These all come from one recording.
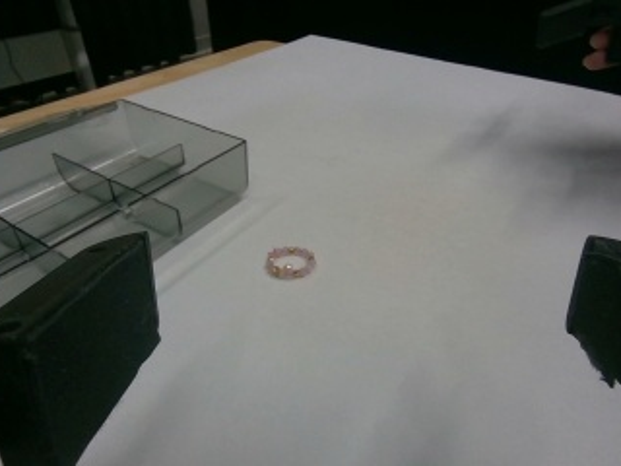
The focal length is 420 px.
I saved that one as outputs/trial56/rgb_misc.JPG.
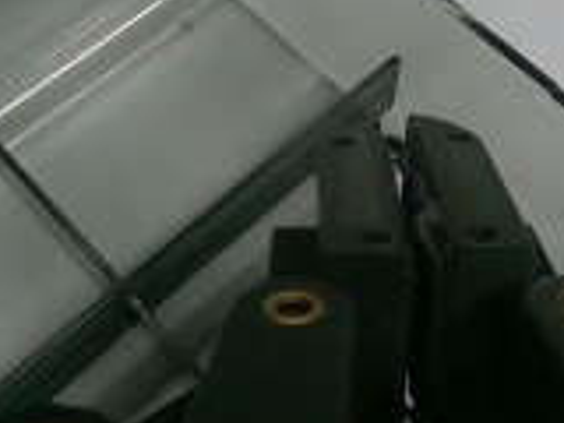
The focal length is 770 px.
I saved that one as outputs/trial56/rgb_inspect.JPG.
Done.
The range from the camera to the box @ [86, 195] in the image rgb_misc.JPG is 287mm.
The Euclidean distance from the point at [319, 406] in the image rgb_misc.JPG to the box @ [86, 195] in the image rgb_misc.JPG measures 215mm.
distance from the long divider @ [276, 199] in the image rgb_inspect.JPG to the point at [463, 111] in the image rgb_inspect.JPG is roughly 39mm
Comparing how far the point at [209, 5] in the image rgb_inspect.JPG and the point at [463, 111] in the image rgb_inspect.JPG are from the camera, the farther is the point at [209, 5] in the image rgb_inspect.JPG.
